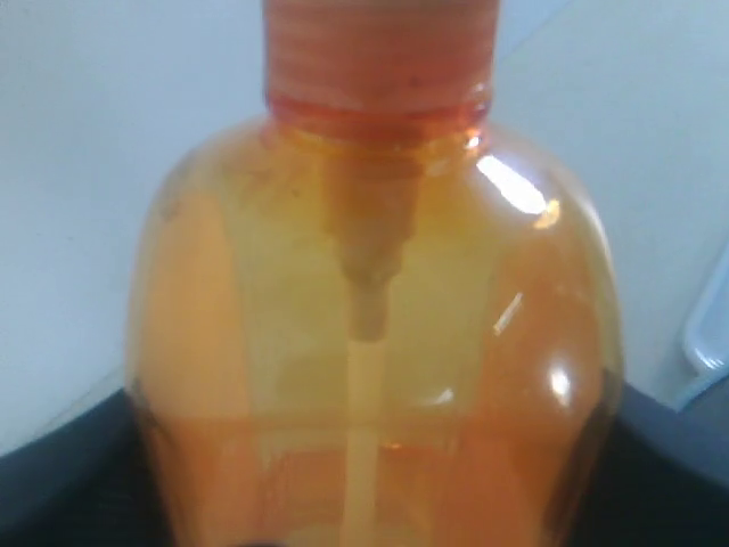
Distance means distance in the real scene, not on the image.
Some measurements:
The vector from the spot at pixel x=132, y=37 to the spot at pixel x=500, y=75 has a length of 16.3 inches.
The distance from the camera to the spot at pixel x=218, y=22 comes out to 16.1 inches.
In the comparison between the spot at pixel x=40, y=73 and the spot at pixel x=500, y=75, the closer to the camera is the spot at pixel x=40, y=73.
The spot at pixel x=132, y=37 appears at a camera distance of 14.6 inches.
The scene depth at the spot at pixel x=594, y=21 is 26.8 inches.
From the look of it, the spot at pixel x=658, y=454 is 3.0 inches from the camera.
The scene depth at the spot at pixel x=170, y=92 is 15.8 inches.
